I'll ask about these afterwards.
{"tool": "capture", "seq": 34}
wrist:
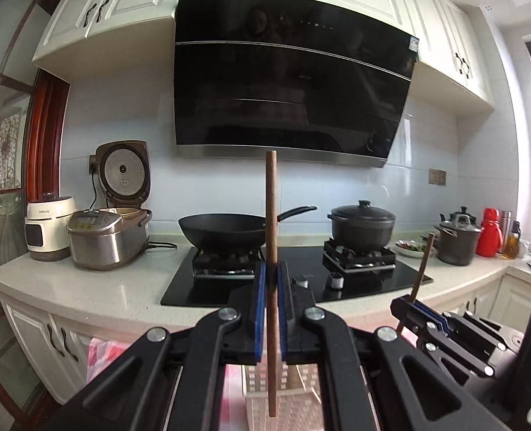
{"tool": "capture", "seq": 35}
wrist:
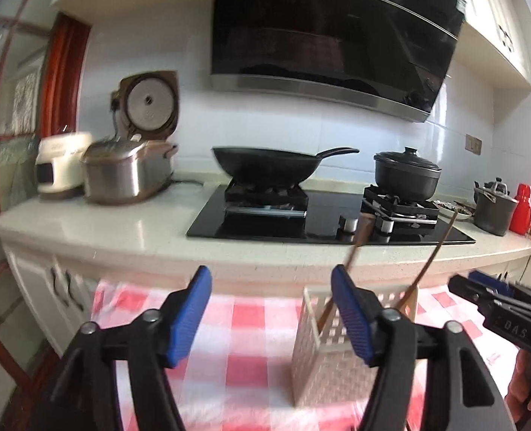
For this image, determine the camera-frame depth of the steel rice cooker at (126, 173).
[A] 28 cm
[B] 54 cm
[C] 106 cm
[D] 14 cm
B
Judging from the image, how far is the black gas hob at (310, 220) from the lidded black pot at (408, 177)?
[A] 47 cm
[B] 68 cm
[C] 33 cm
C
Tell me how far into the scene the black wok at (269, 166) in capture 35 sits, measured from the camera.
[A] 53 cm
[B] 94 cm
A
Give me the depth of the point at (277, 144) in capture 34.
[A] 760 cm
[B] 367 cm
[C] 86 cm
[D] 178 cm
C
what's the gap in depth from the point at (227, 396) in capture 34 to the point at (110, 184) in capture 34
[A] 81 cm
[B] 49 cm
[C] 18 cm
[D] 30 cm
B
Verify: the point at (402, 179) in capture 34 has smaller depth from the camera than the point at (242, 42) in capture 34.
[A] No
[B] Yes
A
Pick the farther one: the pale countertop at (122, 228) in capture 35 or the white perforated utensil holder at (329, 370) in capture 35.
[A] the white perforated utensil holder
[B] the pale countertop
B
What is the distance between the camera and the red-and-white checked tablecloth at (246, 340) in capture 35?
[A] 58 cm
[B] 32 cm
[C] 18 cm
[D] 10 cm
B
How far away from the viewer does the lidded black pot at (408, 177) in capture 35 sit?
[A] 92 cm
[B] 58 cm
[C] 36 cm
B
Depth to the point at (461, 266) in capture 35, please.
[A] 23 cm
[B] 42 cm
B
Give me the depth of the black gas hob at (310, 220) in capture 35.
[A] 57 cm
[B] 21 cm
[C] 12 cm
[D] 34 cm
A
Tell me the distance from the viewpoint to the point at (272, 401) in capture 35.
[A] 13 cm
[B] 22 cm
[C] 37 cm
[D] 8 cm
B
